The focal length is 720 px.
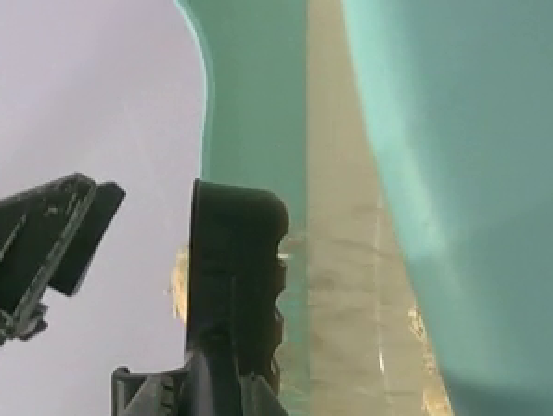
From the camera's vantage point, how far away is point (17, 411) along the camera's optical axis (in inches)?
30.79

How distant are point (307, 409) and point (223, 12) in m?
0.24

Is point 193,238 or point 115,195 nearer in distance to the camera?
point 193,238

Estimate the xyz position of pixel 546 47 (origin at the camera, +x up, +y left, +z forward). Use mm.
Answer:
(29, -49, 142)

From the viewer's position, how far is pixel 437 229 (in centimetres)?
13.9

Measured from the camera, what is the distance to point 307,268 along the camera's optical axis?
43.8 centimetres

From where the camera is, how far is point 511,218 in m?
0.14

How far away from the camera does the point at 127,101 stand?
33.06 inches

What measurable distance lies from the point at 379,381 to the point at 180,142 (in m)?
0.49

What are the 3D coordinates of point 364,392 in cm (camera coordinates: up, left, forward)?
(-11.0, -5.2, 42.6)

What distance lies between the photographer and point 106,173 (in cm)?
82.7

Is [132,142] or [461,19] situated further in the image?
[132,142]

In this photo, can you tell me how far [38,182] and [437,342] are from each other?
2.406ft

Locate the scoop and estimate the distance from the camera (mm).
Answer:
[232, 316], 182 mm

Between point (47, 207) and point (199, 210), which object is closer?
point (199, 210)

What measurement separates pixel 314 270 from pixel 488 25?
30.4 centimetres

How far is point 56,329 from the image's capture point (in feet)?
2.63

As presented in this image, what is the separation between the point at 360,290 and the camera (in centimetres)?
44.2

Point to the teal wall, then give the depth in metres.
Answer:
[548, 168], 0.138 metres
